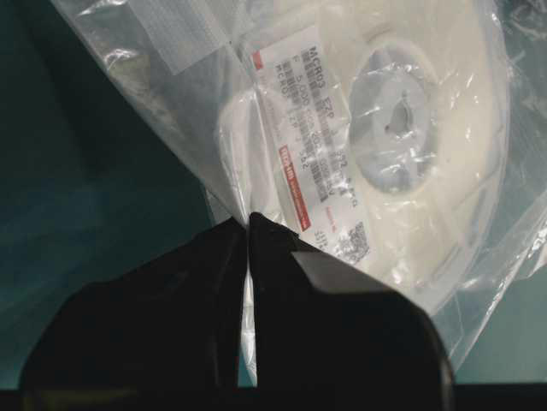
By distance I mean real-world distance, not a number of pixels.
est. distance the spot at pixel <171, 68> to the spot at pixel <237, 204>:
0.046 m
closer to camera (the spot at pixel <444, 288> vs the spot at pixel <237, 204>):
the spot at pixel <237, 204>
distance from the spot at pixel <242, 125> to the spot at pixel <314, 157>:
0.030 m
real distance the spot at pixel <531, 282> to the spot at pixel <444, 288>:
0.122 m
